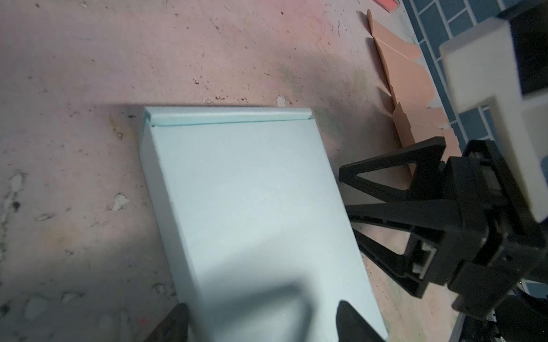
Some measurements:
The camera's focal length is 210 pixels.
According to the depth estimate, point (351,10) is 358 mm from the camera.
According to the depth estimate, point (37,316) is 71 mm from the camera.
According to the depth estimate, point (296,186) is 120 mm from the camera.
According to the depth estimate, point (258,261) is 90 mm from the camera.
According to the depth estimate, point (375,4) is 440 mm from the camera.
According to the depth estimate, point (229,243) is 86 mm from the camera.
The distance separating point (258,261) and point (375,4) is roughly 522 mm.
